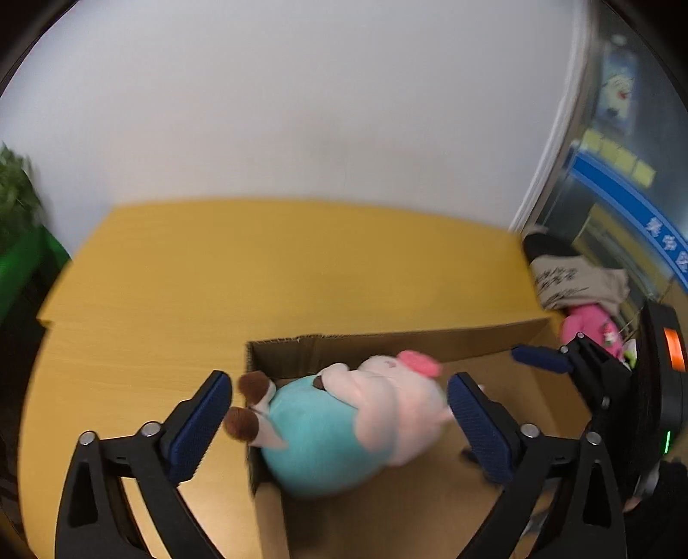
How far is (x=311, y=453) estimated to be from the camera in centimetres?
16.3

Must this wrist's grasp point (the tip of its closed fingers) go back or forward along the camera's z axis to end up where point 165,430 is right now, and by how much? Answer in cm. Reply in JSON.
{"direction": "back", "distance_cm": 6.7}

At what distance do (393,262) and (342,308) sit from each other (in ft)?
0.59

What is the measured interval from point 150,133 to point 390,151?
0.60 meters

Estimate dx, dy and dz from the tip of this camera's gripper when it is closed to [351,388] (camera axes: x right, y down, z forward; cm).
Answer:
(0.9, 3.2, 5.7)

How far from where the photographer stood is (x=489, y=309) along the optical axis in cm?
47.2

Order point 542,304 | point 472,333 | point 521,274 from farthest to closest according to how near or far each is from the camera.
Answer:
point 521,274, point 542,304, point 472,333

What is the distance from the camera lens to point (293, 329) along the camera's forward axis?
1.174 feet

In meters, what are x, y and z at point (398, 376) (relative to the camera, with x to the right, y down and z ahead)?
(0.048, 0.066, 0.209)

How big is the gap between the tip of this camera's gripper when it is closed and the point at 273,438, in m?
0.09

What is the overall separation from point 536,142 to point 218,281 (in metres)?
0.98

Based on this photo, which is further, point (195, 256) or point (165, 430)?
point (195, 256)

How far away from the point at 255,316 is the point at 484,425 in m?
0.33

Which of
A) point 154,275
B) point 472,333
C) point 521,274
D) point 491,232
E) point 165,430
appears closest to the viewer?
point 165,430

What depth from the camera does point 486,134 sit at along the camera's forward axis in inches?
22.04

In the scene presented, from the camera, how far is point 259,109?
457 millimetres

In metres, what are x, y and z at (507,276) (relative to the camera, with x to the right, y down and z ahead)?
(0.433, -0.053, 0.586)

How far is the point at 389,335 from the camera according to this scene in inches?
10.45

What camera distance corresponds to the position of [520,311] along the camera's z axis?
0.49m

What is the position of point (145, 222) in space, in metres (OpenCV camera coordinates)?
(-0.460, -0.177, 0.482)

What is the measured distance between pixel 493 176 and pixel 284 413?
2.777 ft

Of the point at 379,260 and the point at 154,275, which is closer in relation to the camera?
the point at 154,275

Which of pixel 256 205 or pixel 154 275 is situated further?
pixel 256 205

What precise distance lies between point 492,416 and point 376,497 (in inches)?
8.42

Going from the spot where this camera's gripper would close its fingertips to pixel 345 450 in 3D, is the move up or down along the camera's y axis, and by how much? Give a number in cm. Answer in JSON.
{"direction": "down", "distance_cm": 7.4}

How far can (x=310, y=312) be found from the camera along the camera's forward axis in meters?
0.39

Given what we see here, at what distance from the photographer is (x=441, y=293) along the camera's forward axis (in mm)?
477
